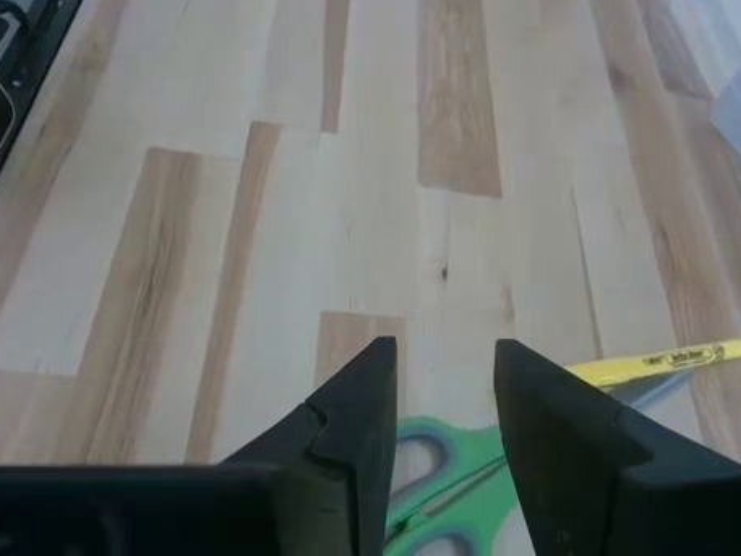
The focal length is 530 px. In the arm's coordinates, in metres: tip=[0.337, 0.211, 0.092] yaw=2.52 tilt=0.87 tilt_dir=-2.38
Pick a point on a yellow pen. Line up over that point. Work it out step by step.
Yellow pen: pixel (655, 362)
Going straight down, the gripper lands at: (360, 447)
Offset right in the picture ≈ 0.138 m
Offset up in the picture ≈ 0.044 m
Picture right, in the arm's axes = (cos(yaw), sin(yaw)) = (cos(2.52), sin(2.52)) = (-0.813, 0.582)
Picture up, in the arm's axes = (-sin(yaw), cos(yaw)) = (-0.582, -0.813)
Move = offset right × picture right + offset up × picture up = 0.138 × (-0.813, 0.582) + 0.044 × (-0.582, -0.813) = (-0.138, 0.045) m
Target = tip + move = (0.337, 0.211) + (-0.138, 0.045) = (0.199, 0.256) m
Distance to move = √((-0.138)² + 0.045²) = 0.145 m
Lined up before moving (within 0.02 m)? 0.145 ≥ 0.02, so no
